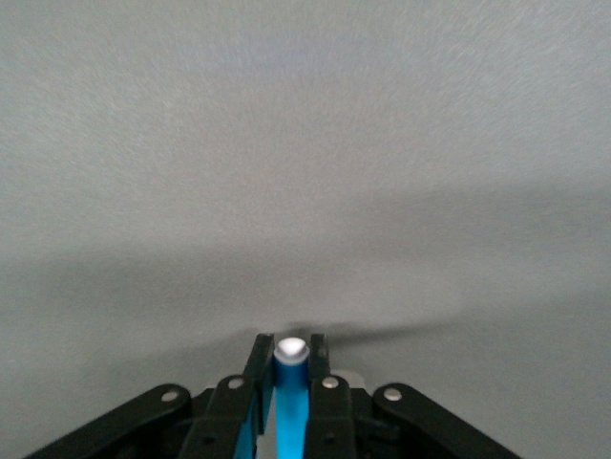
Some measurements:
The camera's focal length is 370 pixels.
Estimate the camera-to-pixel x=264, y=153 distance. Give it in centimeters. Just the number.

16.0

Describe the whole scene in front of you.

My black gripper fingers are at the bottom of the view, closed around a bright blue cylindrical object with a whitish, rounded end. Beyond them is a plain grey surface with soft shadows across it. Nothing else is visible on that surface.

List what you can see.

Black gripper fingers, a blue cylindrical object with a whitish tip, a plain grey surface

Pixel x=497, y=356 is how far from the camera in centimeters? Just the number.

17.5

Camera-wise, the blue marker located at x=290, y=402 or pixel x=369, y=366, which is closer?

blue marker located at x=290, y=402

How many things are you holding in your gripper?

I'm holding one thing.

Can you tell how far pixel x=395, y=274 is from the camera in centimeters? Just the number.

16.8

